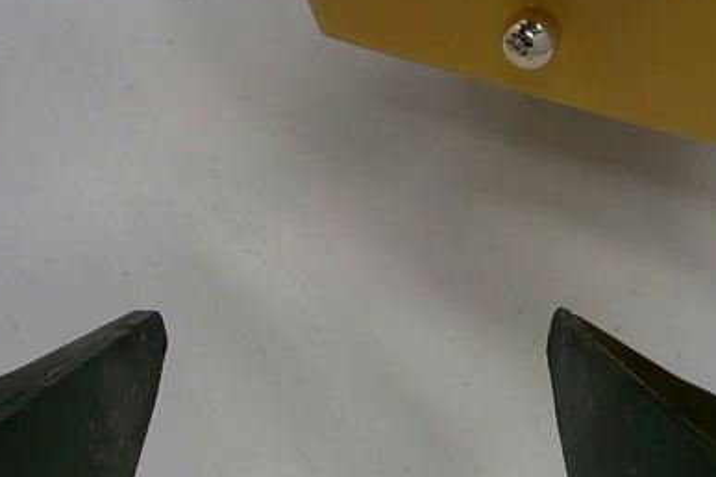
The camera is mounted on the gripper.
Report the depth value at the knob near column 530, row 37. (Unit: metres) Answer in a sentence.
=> Relative to the camera, the knob near column 530, row 37 sits at a depth of 0.273 metres.
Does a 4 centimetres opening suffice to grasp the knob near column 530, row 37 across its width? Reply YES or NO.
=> YES
